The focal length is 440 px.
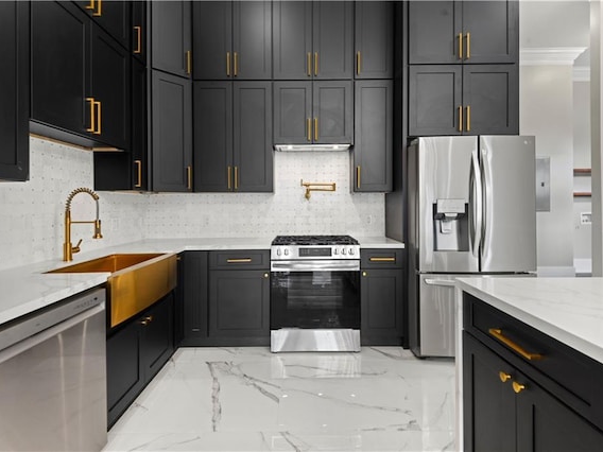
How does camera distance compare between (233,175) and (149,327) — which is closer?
(149,327)

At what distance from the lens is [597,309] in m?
1.22

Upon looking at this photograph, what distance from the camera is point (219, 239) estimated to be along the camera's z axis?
4264mm

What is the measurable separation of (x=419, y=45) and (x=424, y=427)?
115 inches

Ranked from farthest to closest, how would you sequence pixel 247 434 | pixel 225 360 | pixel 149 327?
pixel 225 360, pixel 149 327, pixel 247 434

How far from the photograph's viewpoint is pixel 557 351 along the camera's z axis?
109 cm

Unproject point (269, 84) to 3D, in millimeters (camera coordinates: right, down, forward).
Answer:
(-294, -1287, 3979)

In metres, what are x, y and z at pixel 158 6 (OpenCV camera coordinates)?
(-1.17, -1.80, 3.60)

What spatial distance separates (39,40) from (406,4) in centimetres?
279

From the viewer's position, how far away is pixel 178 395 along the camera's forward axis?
2.81 meters

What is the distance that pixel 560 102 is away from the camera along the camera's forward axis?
19.2ft

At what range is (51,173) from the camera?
2803mm

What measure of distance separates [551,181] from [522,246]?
3.09m

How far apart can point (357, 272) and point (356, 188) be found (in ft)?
2.63

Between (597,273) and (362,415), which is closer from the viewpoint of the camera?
(362,415)

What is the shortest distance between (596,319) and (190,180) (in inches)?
135

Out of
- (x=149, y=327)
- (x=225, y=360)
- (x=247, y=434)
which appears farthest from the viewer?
(x=225, y=360)

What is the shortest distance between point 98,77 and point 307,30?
199 cm

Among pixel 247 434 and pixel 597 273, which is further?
pixel 597 273

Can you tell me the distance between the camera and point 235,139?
13.2ft

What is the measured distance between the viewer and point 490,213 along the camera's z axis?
338 centimetres

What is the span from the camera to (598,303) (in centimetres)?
128

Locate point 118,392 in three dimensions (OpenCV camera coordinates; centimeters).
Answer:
(-100, 91, 240)
